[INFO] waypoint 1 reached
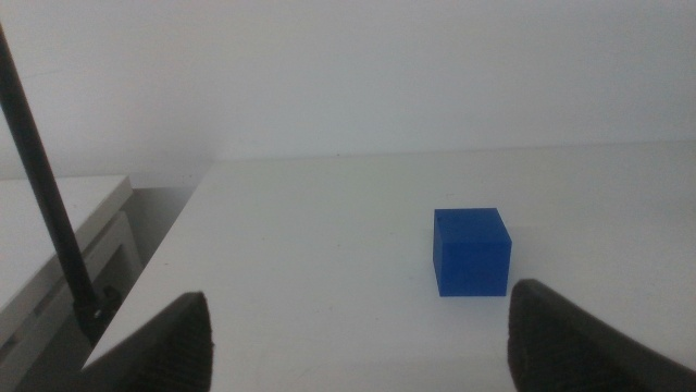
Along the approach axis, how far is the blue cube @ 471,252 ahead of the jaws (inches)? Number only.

8.9

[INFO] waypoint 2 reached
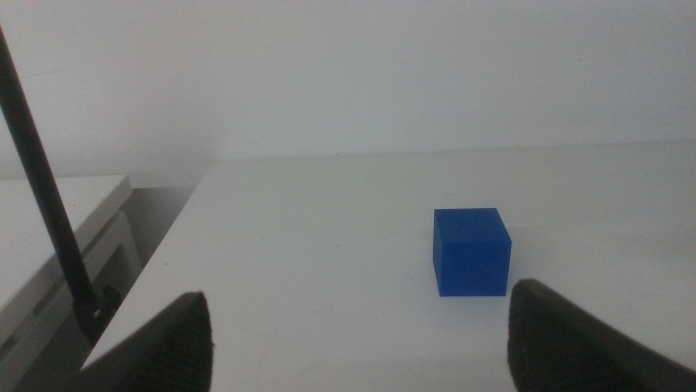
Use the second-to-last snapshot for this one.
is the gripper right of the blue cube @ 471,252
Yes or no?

no

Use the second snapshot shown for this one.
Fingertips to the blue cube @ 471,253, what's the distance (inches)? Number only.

10.3

